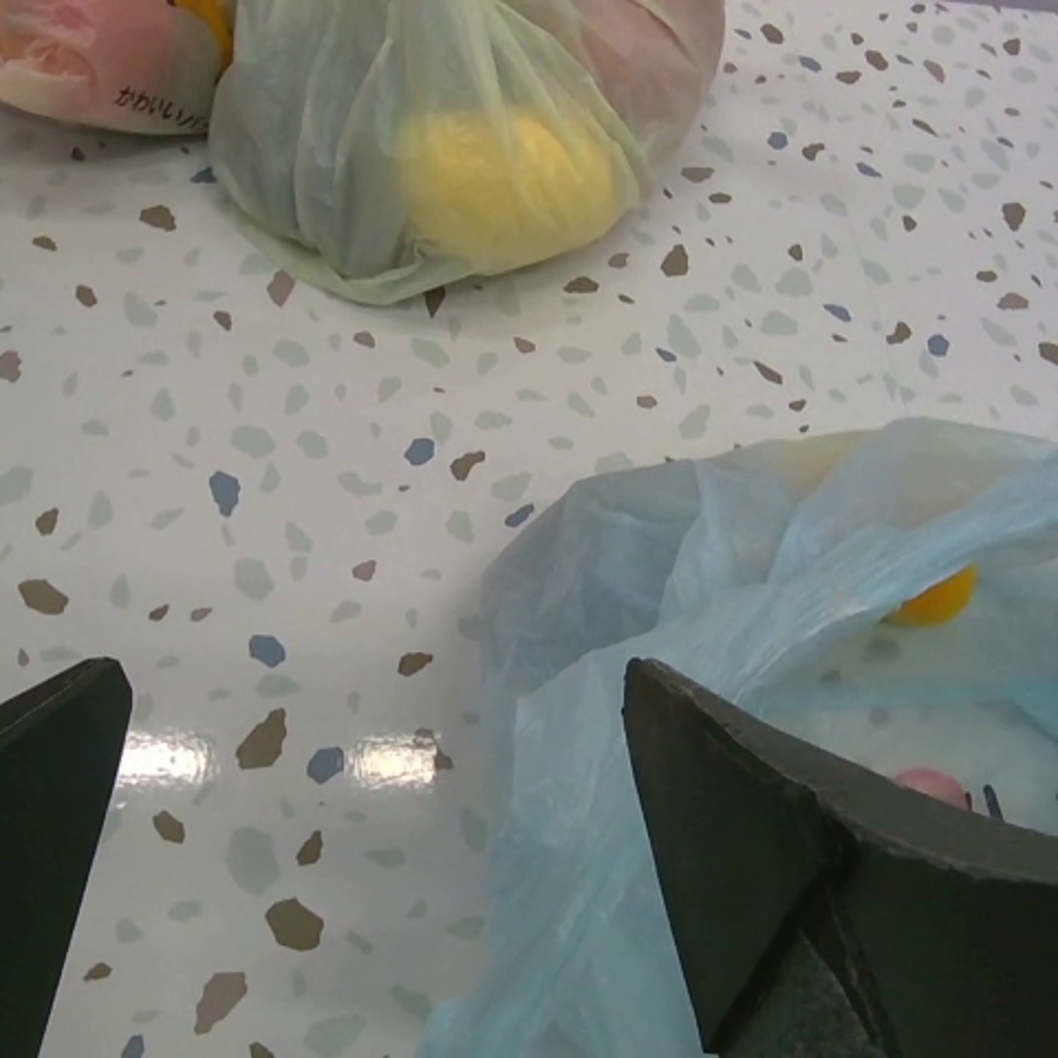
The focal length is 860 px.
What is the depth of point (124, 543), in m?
0.35
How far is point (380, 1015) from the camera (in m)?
0.30
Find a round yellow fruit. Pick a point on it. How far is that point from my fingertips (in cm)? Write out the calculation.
Where the fingertips would meet: pixel (372, 678), depth ≈ 14.8 cm
Round yellow fruit: pixel (521, 188), depth ≈ 35.7 cm
Ahead = object depth - fingertip depth = 35.7 - 14.8 = 20.9 cm
Right of the fingertips ≈ 5.0 cm
Down from the fingertips ≈ -16.9 cm
Total distance = √(ahead² + right² + down²) = √(20.9² + 5.0² + (-16.9)²) = 27.3 cm
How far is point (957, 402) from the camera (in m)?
0.44
